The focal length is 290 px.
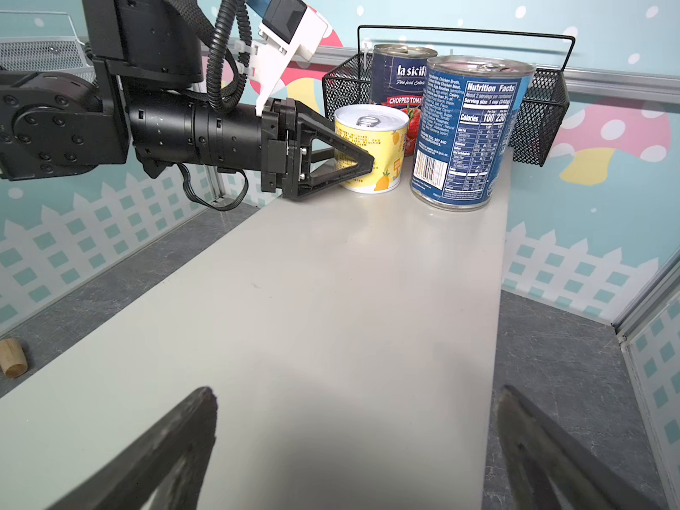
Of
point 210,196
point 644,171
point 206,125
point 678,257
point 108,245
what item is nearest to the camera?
point 206,125

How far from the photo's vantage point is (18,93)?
0.20m

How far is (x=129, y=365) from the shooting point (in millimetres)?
156

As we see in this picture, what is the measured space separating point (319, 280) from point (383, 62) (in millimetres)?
249

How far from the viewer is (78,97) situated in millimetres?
214

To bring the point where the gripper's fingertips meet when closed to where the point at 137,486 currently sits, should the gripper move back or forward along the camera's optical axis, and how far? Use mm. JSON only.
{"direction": "back", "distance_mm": 28}

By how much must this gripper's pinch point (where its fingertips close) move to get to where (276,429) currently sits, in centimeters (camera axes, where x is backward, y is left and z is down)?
(-3.7, 3.3, 2.6)

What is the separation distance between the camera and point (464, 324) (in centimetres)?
17.4

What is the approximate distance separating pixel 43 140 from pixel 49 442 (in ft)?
0.62

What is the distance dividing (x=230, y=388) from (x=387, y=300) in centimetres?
10.0

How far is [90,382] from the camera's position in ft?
0.49

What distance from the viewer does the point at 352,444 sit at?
0.420 feet

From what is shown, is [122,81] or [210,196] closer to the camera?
[122,81]

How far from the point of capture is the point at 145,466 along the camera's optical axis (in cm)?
7.0

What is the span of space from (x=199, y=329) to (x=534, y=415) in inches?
6.50

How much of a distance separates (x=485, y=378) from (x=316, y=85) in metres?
0.70

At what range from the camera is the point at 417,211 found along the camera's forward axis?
0.887 ft

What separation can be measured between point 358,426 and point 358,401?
0.035 feet

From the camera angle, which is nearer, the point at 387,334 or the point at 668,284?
the point at 387,334

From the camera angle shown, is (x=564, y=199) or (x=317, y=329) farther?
(x=564, y=199)

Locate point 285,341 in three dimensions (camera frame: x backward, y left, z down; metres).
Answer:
(-0.166, 0.030, 0.045)

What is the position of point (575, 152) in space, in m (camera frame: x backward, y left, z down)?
(-0.500, -0.438, -0.179)

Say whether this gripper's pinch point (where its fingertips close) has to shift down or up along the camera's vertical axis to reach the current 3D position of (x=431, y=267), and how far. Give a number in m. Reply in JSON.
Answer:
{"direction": "up", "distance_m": 0.038}

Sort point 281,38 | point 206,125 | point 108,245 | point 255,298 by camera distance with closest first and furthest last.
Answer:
point 255,298, point 281,38, point 206,125, point 108,245

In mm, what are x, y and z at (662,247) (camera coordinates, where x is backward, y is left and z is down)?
(-508, -615, -14)

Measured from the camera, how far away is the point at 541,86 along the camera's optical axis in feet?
1.47

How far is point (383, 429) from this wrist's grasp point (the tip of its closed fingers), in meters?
0.05
